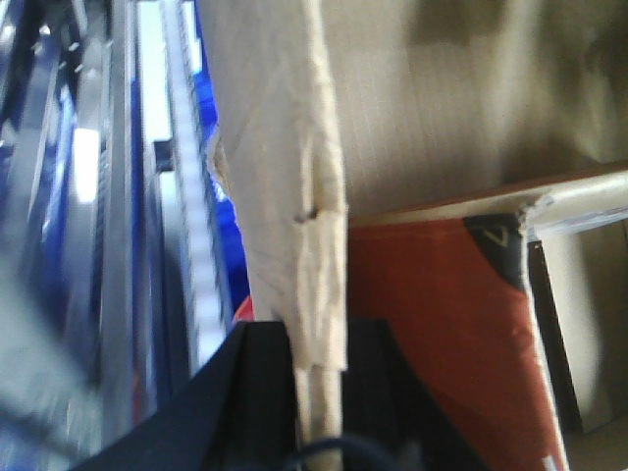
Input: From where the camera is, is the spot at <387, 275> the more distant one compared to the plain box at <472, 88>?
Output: No
